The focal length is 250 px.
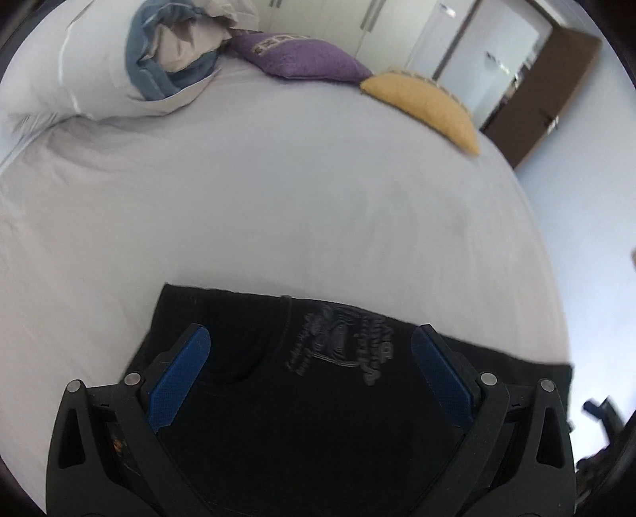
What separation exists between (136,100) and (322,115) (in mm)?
471

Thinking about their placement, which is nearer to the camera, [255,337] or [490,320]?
[255,337]

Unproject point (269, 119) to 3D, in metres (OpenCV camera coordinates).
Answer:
(-0.095, -0.317, 0.491)

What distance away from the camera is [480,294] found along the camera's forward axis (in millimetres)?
396

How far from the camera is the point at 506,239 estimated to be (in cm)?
54.1

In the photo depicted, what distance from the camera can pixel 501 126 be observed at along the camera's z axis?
159.6 cm

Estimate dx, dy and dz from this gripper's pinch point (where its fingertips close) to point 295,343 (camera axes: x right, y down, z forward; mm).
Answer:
(-15, 50, 104)

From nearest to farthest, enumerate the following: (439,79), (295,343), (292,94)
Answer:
(295,343) → (292,94) → (439,79)

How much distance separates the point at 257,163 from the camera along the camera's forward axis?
0.400m

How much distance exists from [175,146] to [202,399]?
41.5cm

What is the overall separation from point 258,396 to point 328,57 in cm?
98.8

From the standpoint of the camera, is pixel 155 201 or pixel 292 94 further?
pixel 292 94

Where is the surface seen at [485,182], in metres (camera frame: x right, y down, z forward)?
(0.632, -0.275, 0.697)

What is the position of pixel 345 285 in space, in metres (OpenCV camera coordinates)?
(0.045, 0.036, 0.322)

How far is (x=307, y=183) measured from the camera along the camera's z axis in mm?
405

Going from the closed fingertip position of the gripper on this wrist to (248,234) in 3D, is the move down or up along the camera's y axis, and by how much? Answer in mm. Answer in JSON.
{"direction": "up", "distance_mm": 67}

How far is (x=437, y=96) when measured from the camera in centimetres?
70.7

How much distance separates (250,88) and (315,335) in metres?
0.677

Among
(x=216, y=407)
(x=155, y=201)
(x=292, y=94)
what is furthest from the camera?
(x=292, y=94)

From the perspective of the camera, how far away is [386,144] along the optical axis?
0.574m

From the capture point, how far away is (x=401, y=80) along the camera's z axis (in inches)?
28.91

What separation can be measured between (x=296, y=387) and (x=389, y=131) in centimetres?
69.9

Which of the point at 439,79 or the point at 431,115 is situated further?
the point at 439,79

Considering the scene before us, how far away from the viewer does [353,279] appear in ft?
1.085

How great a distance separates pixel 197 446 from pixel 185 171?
0.383 meters

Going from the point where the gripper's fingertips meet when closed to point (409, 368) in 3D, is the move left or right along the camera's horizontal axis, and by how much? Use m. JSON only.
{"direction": "right", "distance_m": 0.110}

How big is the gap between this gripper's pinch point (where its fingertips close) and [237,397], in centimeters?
13.4
